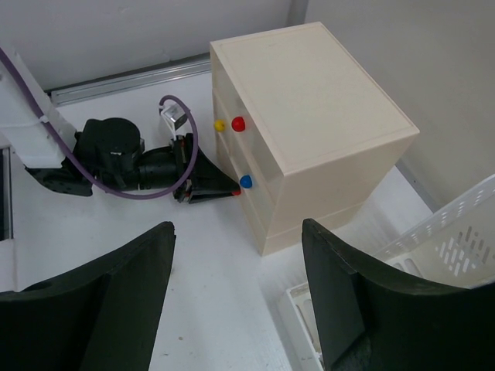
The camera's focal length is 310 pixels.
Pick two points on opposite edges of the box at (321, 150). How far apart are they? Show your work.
Actual size ≈ 30.6 cm
Opposite edges: (267, 31), (351, 217)
Size in pixels = √((351 − 267)² + (217 − 31)²) = 204 px
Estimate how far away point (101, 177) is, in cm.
42.2
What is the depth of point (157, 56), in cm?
79.5
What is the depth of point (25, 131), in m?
0.34
